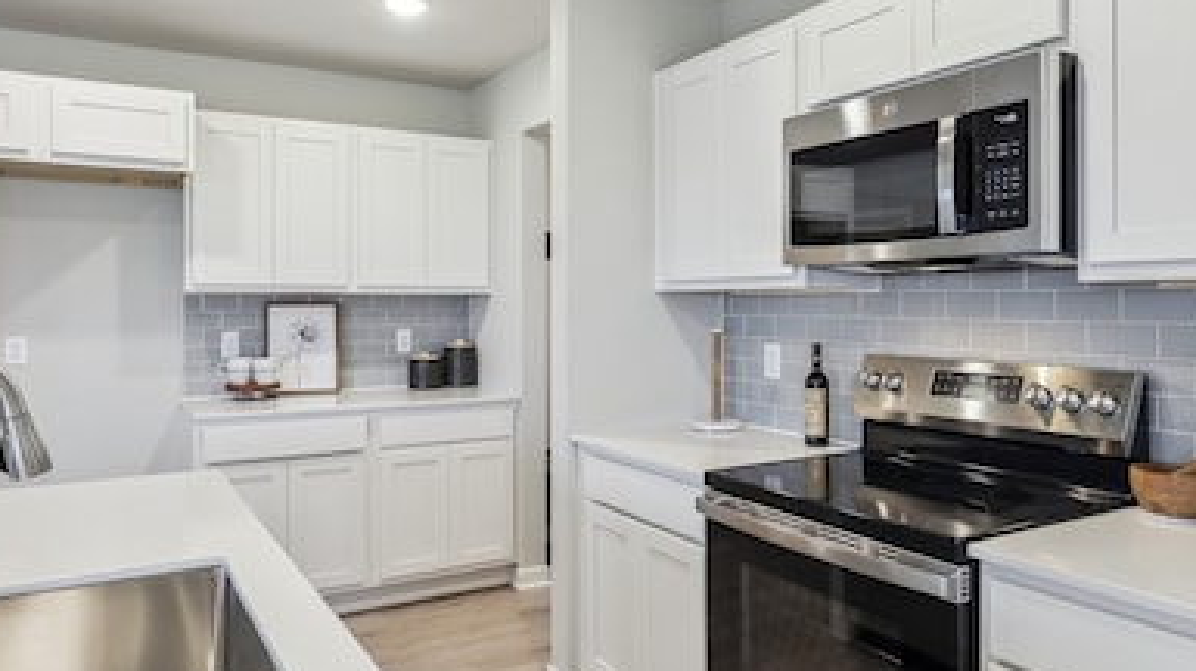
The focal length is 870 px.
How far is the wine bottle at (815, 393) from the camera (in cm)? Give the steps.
Endpoints: (817, 341), (817, 446)
Real size ≈ 32.1 cm
Size in pixels = 446 - 341 = 105 px
Distance = focal length * real size / size in pixels = 870 * 32.1 / 105 = 266.0 cm
